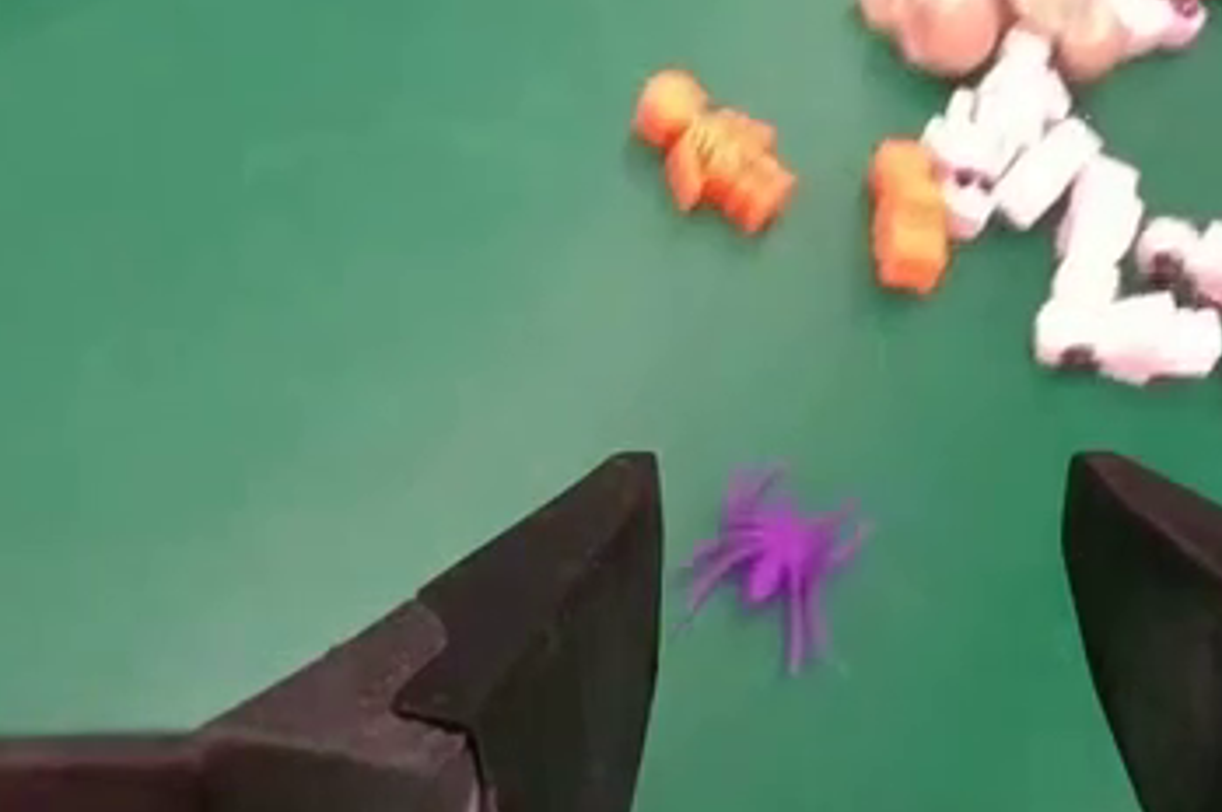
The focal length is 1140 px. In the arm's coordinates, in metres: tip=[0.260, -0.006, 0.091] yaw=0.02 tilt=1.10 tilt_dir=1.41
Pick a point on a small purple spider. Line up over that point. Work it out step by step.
Small purple spider: pixel (775, 547)
Going straight down, the gripper lands at: (667, 742)
Error right in the image ≈ 0.016 m
Error up in the image ≈ 0.032 m
Image right, in the arm's axes = (cos(yaw), sin(yaw)) = (cos(0.02), sin(0.02)) = (1.000, 0.020)
Image up, in the arm's axes = (-sin(yaw), cos(yaw)) = (-0.020, 1.000)
Move = error right · image right + error up · image up = 0.016 · (1.000, 0.020) + 0.032 · (-0.020, 1.000) = (0.015, 0.032) m
Goal = tip + move = (0.260, -0.006) + (0.015, 0.032) = (0.275, 0.026) m
Length of the move = √(0.015² + 0.032²) = 0.035 m
Lined up to begin with (within 0.02 m)? 0.035 ≥ 0.02, so no
